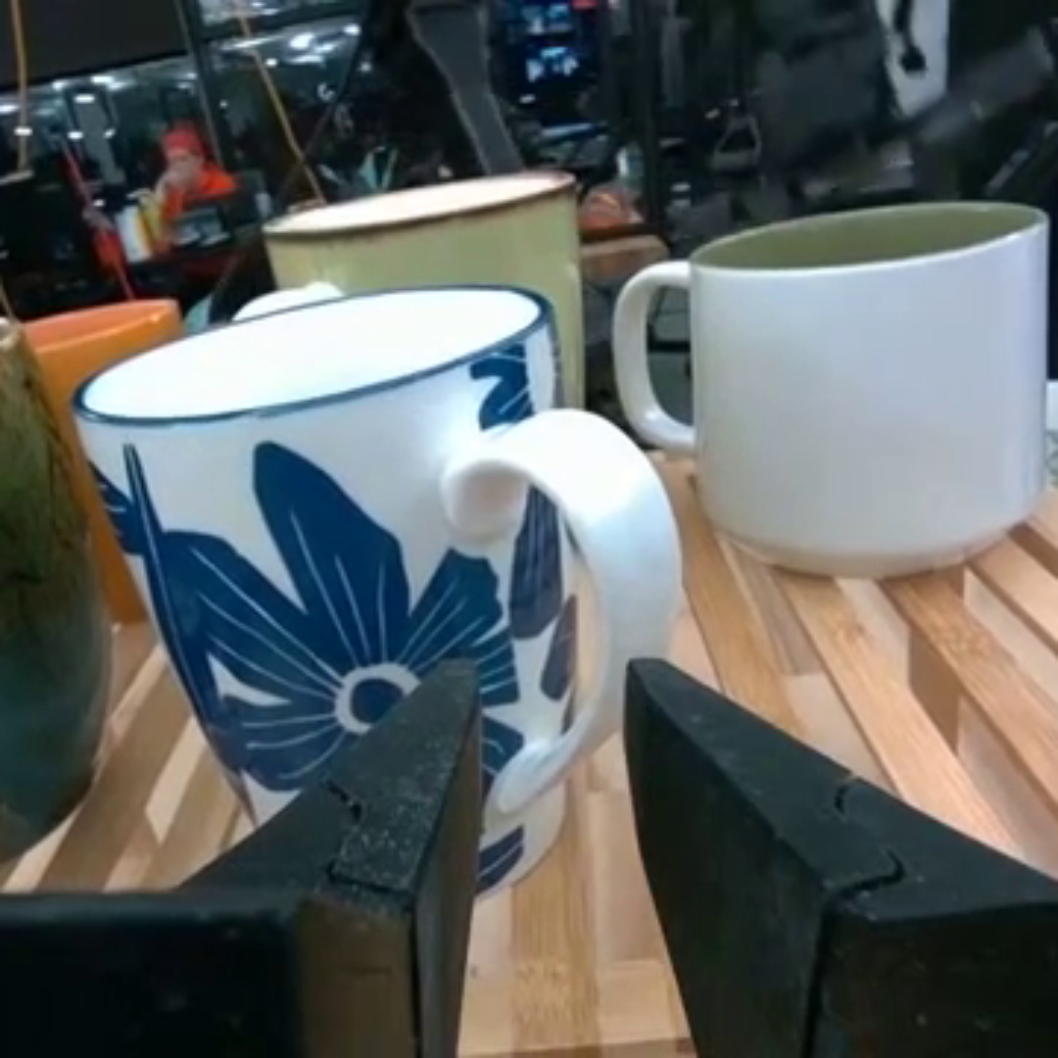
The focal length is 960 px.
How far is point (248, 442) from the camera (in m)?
0.135
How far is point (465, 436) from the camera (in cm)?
14.3
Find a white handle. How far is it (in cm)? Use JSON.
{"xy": [562, 454], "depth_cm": 13.0}
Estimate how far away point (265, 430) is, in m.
0.134
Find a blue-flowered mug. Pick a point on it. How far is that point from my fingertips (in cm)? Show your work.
Where the fingertips would meet: pixel (551, 704), depth ≈ 11.0 cm
Blue-flowered mug: pixel (321, 442), depth ≈ 13.6 cm
Ahead = object depth − fingertip depth = 13.6 − 11.0 = 2.6 cm
Right of the fingertips ≈ -3.0 cm
Down from the fingertips ≈ -3.3 cm
Distance = √(ahead² + right² + down²) = √(2.6² + (-3.0)² + (-3.3)²) = 5.2 cm
